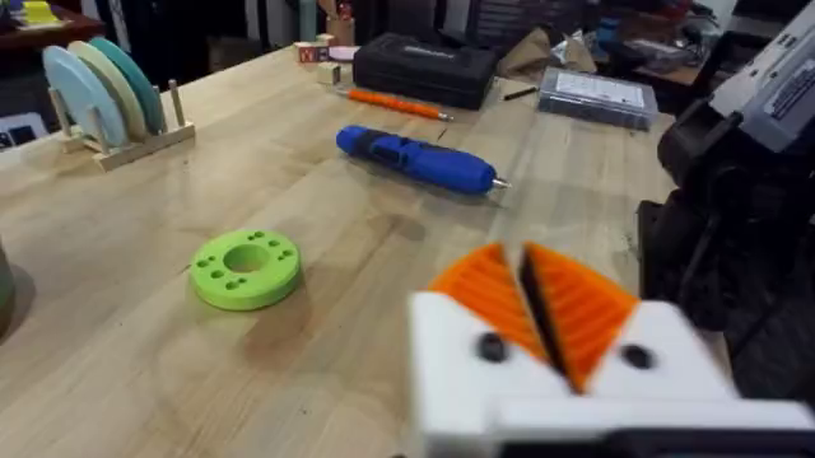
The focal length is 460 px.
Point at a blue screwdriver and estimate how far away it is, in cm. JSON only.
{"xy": [439, 166], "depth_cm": 53.5}
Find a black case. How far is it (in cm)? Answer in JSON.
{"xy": [442, 75], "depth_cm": 75.6}
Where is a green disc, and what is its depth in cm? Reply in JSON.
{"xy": [245, 266], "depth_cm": 40.6}
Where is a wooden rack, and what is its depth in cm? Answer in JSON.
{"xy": [111, 157], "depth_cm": 51.7}
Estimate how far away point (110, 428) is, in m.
0.285
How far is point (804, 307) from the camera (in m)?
1.631
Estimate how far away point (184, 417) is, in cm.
29.5
